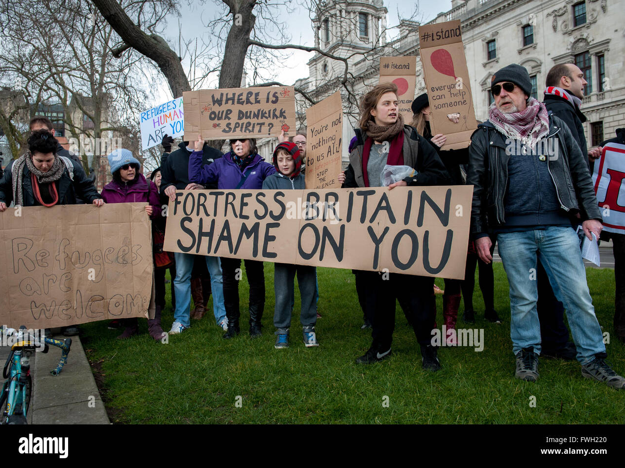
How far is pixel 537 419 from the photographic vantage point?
2.76m

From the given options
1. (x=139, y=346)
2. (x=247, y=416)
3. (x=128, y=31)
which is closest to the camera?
(x=247, y=416)

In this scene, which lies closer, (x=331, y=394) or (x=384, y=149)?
(x=331, y=394)

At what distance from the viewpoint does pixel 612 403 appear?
2.89 metres

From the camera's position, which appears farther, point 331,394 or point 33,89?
point 33,89

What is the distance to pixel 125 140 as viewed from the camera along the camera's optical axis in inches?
1027

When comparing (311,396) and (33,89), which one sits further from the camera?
(33,89)

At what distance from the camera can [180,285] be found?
5.26 meters

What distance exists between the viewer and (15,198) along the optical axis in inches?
186

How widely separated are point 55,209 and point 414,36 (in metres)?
39.1

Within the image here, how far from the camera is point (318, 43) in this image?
525 inches

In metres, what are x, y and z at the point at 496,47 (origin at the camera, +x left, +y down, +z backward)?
(-13.89, -14.10, -37.84)

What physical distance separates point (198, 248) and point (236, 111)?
1.48 metres

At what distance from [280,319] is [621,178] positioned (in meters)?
3.18

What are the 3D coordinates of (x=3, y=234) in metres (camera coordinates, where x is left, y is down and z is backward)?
(2.81, 0.01, -4.56)

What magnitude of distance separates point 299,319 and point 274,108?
2.37 metres

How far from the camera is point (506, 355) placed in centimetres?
393

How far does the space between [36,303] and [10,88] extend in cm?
2100

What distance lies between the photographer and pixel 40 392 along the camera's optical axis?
3567 mm

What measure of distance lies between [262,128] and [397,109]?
1737 mm

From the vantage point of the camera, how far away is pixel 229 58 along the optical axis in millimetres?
10188

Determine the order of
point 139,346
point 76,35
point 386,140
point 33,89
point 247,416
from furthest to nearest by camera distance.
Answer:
point 33,89, point 76,35, point 139,346, point 386,140, point 247,416
